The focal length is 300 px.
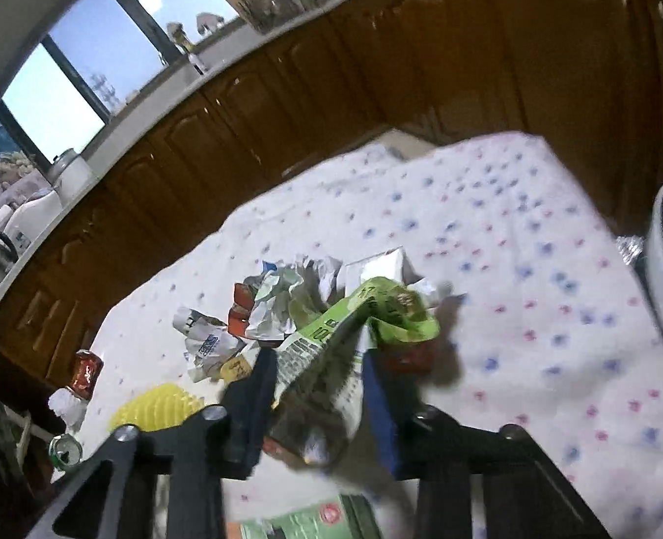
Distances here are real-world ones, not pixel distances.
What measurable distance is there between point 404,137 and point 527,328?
1432 mm

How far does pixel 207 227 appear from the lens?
5.007 feet

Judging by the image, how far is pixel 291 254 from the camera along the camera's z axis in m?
0.332

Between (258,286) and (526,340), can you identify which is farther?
(258,286)

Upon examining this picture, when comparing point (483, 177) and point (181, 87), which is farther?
point (181, 87)

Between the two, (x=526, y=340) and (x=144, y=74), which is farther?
(x=144, y=74)

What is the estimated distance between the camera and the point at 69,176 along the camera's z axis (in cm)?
114.6

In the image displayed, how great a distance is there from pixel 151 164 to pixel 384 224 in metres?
1.431

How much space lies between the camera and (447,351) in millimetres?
176

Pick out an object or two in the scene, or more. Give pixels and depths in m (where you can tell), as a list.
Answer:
- green packet [359,325]: 0.156 m
- windows [80,58]
- can [65,451]

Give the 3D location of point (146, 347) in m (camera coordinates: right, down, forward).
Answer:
(-0.270, 0.113, 0.373)

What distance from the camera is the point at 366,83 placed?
1.326 meters

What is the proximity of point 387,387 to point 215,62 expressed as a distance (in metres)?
1.998

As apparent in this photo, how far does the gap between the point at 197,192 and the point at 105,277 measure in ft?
2.107

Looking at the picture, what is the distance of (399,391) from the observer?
88mm

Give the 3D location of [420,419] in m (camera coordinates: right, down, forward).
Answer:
(0.025, 0.042, 0.075)

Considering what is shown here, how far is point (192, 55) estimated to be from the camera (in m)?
1.294

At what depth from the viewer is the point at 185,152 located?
127.7 cm
